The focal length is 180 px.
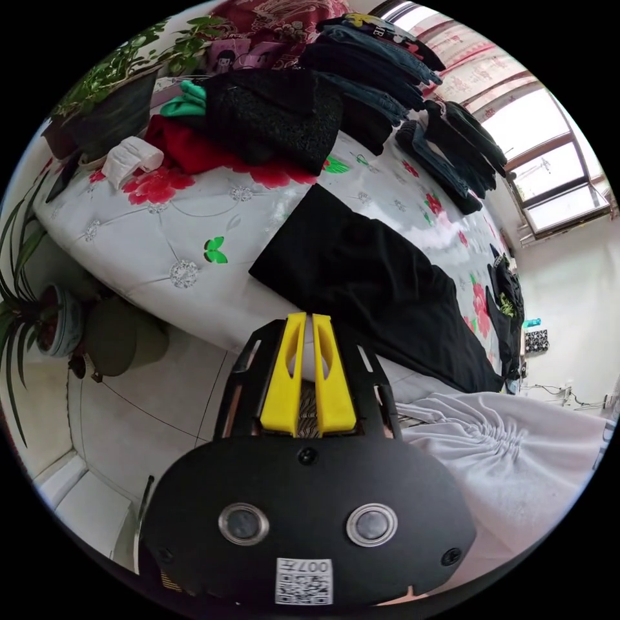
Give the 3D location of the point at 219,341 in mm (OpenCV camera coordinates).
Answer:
(-134, 38, 238)

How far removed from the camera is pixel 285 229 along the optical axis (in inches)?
8.83

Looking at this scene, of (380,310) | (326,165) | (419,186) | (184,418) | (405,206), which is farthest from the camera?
(184,418)

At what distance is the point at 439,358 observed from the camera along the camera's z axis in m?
0.343

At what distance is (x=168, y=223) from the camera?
201mm

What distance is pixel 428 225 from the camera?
475 millimetres

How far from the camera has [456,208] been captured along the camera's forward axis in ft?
2.211

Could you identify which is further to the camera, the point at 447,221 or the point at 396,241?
the point at 447,221

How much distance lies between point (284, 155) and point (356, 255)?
23.6cm

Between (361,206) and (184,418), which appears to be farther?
(184,418)

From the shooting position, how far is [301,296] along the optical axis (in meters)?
0.225

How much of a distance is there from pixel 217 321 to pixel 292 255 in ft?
0.430

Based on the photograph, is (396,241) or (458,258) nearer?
(396,241)

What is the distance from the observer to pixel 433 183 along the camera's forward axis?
2.027 feet

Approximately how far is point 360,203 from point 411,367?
1.194 ft

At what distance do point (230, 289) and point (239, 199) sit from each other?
0.159 metres

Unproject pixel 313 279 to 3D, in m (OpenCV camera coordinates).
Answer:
(0.000, -0.045, 0.235)

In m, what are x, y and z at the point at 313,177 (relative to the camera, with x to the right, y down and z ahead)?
(0.000, -0.288, 0.319)

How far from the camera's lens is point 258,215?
10.25 inches

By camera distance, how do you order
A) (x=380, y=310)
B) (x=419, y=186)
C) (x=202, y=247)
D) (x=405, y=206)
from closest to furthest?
(x=202, y=247)
(x=380, y=310)
(x=405, y=206)
(x=419, y=186)

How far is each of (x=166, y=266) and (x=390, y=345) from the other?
0.360 m

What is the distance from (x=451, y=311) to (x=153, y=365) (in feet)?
4.950

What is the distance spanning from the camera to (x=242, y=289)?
9.08 inches
